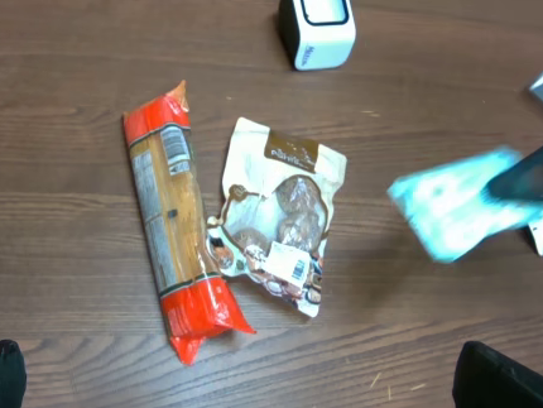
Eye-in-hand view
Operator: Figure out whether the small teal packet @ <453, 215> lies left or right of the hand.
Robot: right
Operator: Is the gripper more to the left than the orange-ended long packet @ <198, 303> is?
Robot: nope
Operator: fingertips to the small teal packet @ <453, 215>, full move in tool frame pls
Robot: 18.8 centimeters right; 7.8 centimeters down; 24.2 centimeters forward
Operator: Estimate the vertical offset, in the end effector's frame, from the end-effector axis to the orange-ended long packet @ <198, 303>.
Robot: 17.2 centimeters down
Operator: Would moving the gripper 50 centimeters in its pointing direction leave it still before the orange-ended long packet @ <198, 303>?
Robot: nope
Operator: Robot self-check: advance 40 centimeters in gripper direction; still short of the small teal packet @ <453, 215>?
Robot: nope
